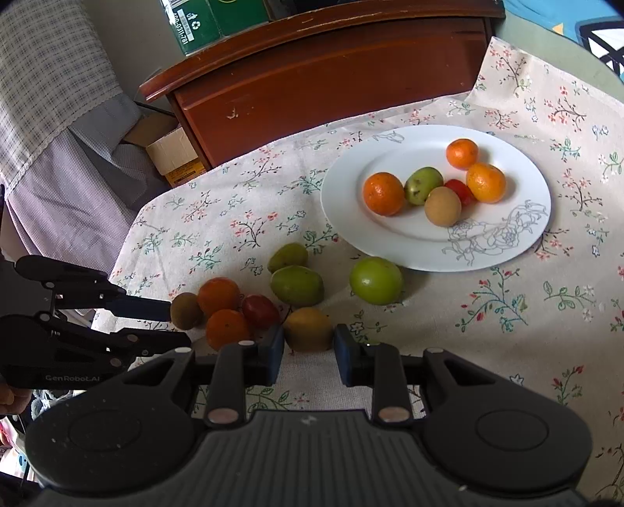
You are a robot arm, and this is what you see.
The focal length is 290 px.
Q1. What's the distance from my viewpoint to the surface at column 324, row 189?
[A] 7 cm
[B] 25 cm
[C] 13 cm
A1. [B]

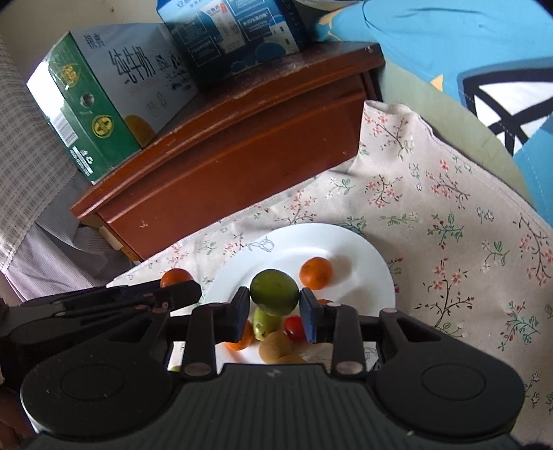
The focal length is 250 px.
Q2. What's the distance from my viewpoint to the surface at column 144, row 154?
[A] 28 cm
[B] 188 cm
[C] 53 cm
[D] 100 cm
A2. [A]

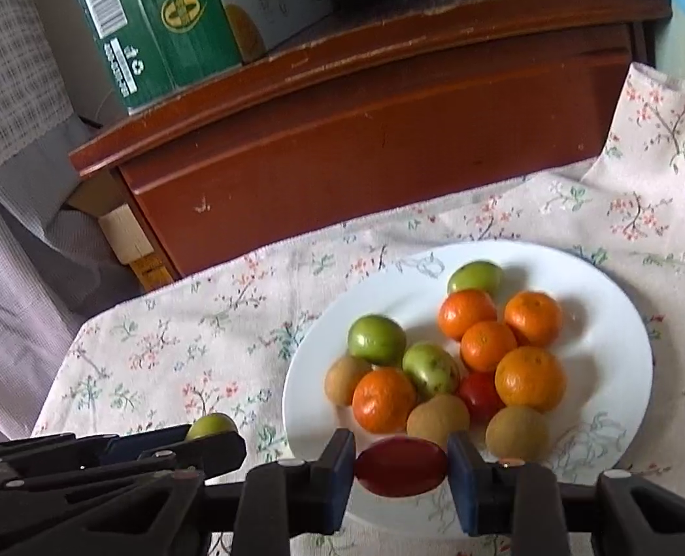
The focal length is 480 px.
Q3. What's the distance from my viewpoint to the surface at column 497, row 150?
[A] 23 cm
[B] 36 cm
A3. [B]

